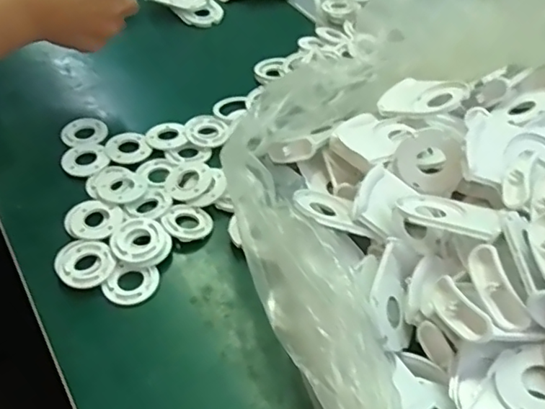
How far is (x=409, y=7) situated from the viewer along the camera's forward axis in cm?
64.1

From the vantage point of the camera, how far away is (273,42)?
768mm

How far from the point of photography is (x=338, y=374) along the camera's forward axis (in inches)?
12.03

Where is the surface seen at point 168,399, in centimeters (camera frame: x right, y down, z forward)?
(-7.3, 13.7, 38.2)

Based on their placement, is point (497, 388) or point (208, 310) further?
point (208, 310)

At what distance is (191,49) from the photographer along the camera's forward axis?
728mm

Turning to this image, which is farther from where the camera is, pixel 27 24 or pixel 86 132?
pixel 86 132

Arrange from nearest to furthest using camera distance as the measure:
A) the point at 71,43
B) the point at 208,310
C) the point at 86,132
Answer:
the point at 208,310 → the point at 71,43 → the point at 86,132

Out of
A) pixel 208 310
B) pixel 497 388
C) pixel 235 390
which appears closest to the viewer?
pixel 497 388

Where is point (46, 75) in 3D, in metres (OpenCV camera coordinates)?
(-0.264, -0.151, 0.636)

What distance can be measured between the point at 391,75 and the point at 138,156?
0.276 m

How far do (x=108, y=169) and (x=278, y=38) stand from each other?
14.39 inches

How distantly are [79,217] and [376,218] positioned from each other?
255mm

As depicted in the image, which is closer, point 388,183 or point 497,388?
point 497,388

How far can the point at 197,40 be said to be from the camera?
28.59 inches

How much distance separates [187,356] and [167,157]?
8.36 inches

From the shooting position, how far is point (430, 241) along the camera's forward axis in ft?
1.480

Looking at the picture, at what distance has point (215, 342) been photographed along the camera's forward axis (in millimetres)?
413

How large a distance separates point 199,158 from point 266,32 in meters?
0.306

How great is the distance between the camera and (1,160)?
1.801 ft

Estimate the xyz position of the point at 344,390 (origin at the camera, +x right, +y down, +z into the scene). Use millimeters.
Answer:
(40, 102, 297)

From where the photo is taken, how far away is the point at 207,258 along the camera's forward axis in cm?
46.6

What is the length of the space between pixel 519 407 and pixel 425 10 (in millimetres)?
480
